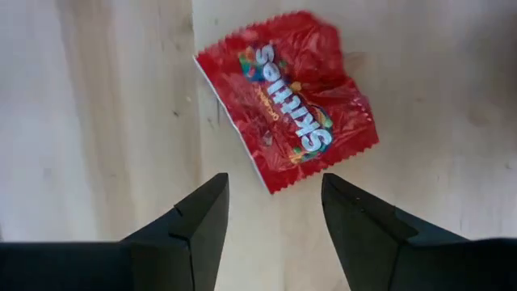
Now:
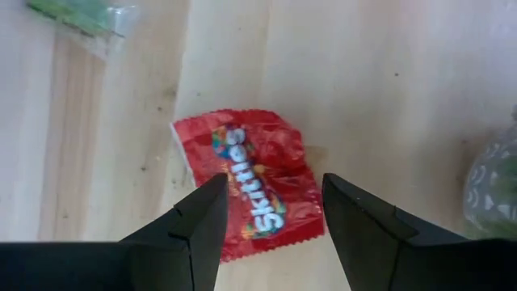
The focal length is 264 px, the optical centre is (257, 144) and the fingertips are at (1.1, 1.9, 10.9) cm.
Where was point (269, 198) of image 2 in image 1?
[312, 113]
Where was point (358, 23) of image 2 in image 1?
out of view
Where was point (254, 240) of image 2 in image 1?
[303, 163]
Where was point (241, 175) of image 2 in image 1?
[278, 95]
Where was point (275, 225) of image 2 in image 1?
[323, 141]
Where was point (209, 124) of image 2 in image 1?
[234, 48]
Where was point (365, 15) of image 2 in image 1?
out of view
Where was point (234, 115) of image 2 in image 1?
[259, 31]
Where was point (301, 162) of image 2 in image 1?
[340, 71]
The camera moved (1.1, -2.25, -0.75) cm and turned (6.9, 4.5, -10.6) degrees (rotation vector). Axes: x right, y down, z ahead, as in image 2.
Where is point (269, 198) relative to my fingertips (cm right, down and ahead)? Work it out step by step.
Same point in image 1: (312, 113)
Lens distortion: small
Without the rotation = (312, 113) rotated by (-6.9, -4.5, 10.6) degrees = (292, 154)
Disparity in y = 154 − 198 = -44 px
Pixels from centre = 154 − 144 = 10 px
Depth = (focal length × move down − pixels from centre × move ahead) ÷ disparity = (264 × (-2.25) − 10 × (-0.75)) ÷ (-44) = (-594 − (-7.5)) ÷ (-44) = -586.5 ÷ (-44) = 13.3 cm
Right of the camera = (x − centre x) × depth ÷ focal length = (269 − 257) × 13.3 ÷ 264 = 0.6 cm
Down from the camera = (y − centre y) × depth ÷ focal length = (198 − 144) × 13.3 ÷ 264 = 2.7 cm
Offset = (right, down, depth) − fingertips = (0.6, 2.7, 13.3) − (1.1, 1.9, 10.9) = (-0.5, 0.8, 2.4) cm
Is that point where the fingertips would close? no
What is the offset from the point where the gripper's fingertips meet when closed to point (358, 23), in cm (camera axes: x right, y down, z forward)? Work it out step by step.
Same point in image 1: out of view, so can't triangulate
Depth by eye ≈ 14.4 cm
Right of the camera = (x − centre x) × depth ÷ focal length = (358 − 257) × 14.4 ÷ 264 = 5.5 cm
Down from the camera = (y − centre y) × depth ÷ focal length = (23 − 144) × 14.4 ÷ 264 = -6.6 cm
Offset = (right, down, depth) − fingertips = (5.5, -6.6, 14.4) − (1.1, 1.9, 10.9) = (4.4, -8.5, 3.5) cm
Is that point where the fingertips would close? no
